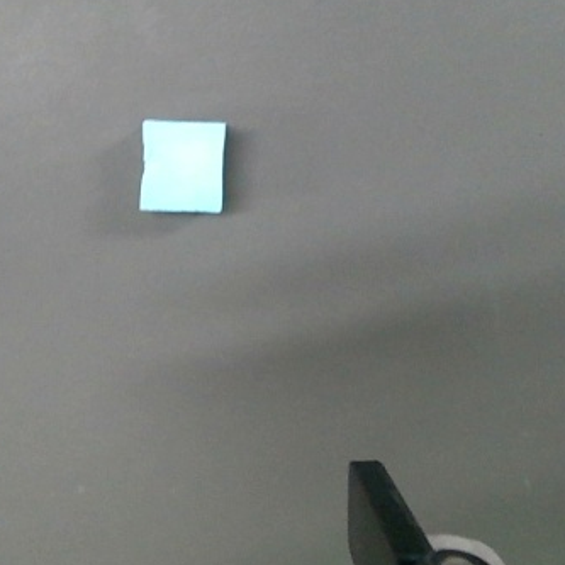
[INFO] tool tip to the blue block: 32.2cm
